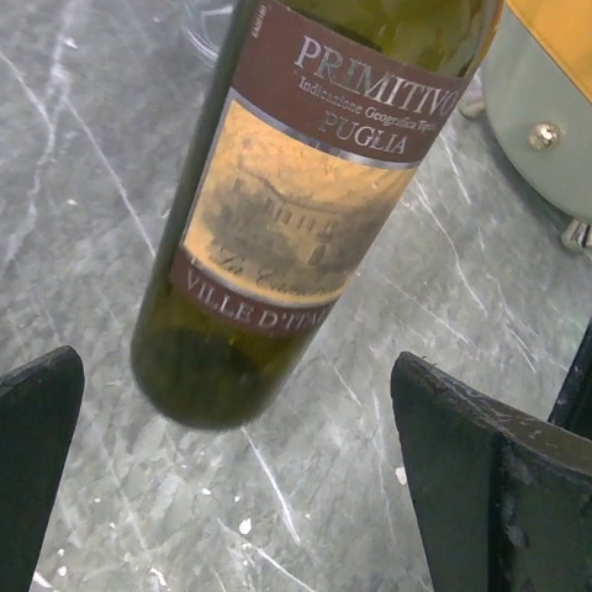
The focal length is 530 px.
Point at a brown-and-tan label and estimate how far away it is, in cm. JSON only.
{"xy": [336, 114], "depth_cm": 14.2}
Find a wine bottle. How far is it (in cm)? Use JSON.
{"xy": [343, 73], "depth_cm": 13.6}
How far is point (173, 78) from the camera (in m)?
0.41
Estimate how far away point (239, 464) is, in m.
0.31
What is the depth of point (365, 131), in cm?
14.5
